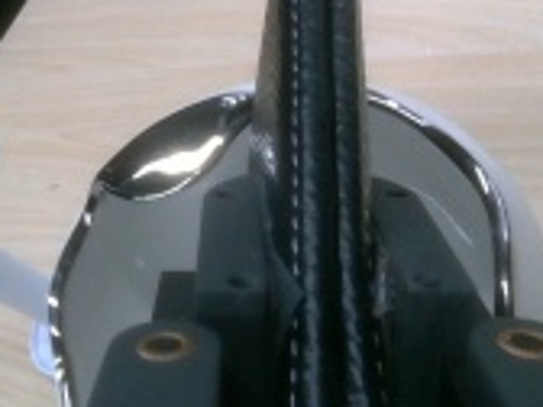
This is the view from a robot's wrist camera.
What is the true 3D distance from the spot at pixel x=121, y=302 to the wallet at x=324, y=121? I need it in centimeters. 11.1 centimeters
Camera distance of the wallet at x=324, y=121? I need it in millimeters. 93 millimeters
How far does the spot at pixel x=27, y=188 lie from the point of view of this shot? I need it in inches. 17.3 inches
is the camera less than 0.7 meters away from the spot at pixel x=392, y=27 Yes
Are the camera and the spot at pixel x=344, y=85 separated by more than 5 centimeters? Yes
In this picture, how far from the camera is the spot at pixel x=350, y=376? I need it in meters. 0.078 meters
